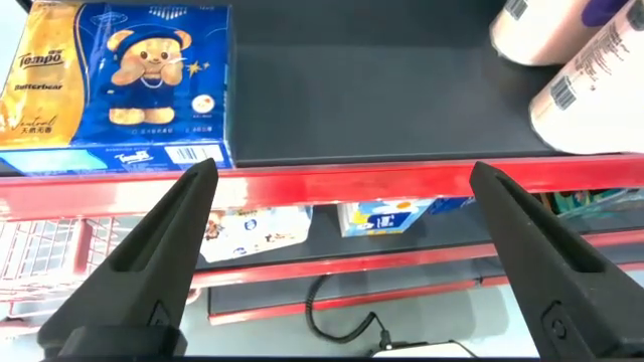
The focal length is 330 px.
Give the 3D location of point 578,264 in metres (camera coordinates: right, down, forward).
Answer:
(0.064, 0.019, 0.083)

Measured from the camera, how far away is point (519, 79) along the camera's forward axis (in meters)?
0.371

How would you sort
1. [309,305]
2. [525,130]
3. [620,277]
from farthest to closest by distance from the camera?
1. [309,305]
2. [525,130]
3. [620,277]

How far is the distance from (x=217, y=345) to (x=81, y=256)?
67.4 cm

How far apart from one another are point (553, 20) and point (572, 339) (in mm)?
374

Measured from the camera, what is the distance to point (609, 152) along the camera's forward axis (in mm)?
331

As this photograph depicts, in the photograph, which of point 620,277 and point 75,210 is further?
point 75,210

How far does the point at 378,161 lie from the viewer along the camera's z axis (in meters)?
0.311

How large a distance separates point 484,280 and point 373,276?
372mm

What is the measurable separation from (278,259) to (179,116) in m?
0.477

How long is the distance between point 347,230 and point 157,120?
471 mm

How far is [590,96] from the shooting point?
11.22 inches

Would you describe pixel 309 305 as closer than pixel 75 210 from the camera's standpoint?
No

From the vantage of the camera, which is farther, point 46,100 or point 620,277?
point 46,100

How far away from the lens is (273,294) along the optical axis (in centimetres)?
102.9

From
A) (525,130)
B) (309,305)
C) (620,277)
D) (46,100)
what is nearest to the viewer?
(620,277)

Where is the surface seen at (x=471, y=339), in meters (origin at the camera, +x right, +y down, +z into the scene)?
(0.497, 0.506, 1.107)

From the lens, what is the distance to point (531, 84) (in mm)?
370

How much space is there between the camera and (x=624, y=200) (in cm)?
68.7

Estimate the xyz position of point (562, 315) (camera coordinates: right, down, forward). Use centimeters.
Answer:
(5.6, 3.0, 7.8)

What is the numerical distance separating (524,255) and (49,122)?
0.298 m

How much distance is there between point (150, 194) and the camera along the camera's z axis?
0.291 m

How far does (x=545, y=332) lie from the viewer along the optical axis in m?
0.085
